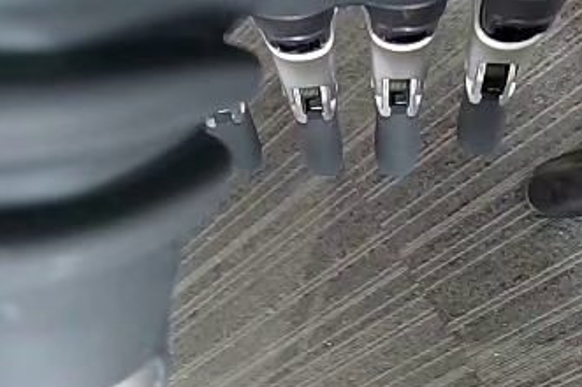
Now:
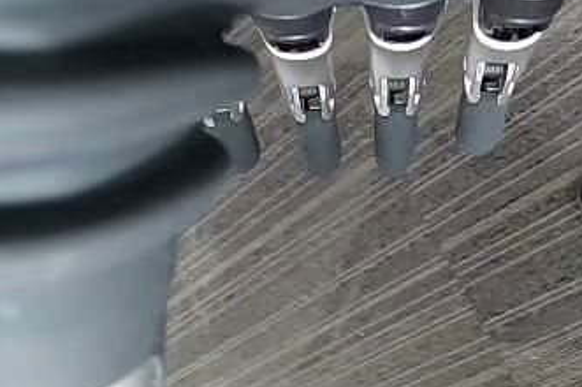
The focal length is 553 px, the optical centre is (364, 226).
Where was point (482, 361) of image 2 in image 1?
[449, 361]
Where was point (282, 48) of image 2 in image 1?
on the gripper
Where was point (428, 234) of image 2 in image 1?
[386, 241]
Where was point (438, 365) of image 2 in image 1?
[406, 368]
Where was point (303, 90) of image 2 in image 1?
on the gripper
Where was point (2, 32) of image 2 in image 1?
on the gripper
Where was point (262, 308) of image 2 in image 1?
[229, 325]
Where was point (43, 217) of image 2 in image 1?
on the gripper
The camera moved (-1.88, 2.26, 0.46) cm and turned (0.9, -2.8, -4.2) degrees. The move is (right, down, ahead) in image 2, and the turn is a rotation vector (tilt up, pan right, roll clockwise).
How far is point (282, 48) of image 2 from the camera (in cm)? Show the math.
Same point in image 1: it moves with the camera, so can't triangulate
Depth by eye: about 14.5 cm
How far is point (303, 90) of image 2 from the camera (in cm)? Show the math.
Same point in image 1: it moves with the camera, so can't triangulate
Depth by eye: about 16.2 cm
